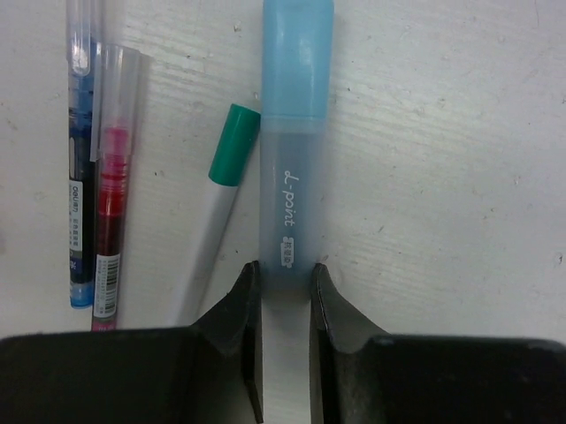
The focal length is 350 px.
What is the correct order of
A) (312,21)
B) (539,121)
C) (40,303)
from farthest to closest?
(40,303)
(539,121)
(312,21)

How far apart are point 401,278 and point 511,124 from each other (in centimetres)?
7.6

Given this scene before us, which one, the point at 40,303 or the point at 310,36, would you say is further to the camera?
the point at 40,303

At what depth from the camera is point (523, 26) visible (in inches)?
5.01

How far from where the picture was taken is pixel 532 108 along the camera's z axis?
13.4cm

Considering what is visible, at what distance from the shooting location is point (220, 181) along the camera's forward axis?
0.448ft

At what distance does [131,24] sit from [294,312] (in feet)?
0.439

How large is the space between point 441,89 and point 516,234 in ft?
0.229

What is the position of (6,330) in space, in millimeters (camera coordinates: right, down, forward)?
(-135, 54, 163)

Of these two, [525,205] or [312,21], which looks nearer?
[312,21]

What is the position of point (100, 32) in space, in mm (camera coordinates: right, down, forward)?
(-71, -69, 128)

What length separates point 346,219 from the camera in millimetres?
147

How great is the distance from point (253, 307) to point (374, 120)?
3.42 inches

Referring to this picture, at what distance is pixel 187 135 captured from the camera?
13.9 centimetres

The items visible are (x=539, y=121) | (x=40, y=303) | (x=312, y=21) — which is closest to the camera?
(x=312, y=21)

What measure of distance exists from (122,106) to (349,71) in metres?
0.088

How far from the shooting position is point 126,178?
0.464ft

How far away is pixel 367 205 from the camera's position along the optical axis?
145mm

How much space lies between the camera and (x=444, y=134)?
0.137 m

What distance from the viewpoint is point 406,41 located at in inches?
5.08

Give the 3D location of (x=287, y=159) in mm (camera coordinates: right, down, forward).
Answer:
(-1, -21, 128)

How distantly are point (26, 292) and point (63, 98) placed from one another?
0.090 m

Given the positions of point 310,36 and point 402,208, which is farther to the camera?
point 402,208
